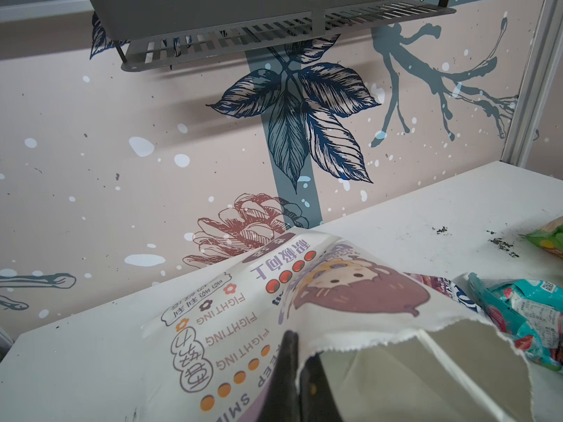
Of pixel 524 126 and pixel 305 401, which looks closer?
pixel 305 401

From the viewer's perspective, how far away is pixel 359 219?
520mm

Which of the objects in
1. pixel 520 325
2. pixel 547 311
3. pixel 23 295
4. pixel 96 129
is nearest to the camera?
pixel 520 325

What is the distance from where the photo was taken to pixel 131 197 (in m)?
0.42

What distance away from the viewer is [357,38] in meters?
0.41

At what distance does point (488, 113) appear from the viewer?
555 mm

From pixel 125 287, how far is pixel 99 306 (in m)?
0.05

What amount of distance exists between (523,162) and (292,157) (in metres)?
0.65

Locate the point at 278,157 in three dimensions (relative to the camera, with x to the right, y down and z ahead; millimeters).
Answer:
(-5, -100, 467)

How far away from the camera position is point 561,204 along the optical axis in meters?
0.43

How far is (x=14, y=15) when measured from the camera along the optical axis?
0.878 feet

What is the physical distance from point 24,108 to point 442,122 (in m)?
0.76

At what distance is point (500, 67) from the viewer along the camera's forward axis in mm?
507

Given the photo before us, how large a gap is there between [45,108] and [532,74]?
94.8cm

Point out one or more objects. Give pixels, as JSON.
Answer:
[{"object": "paper bag", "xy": [237, 328]}]

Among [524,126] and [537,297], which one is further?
[524,126]

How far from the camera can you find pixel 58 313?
0.47 m

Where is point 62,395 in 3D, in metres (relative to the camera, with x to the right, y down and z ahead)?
(-0.293, 0.232, 0.343)
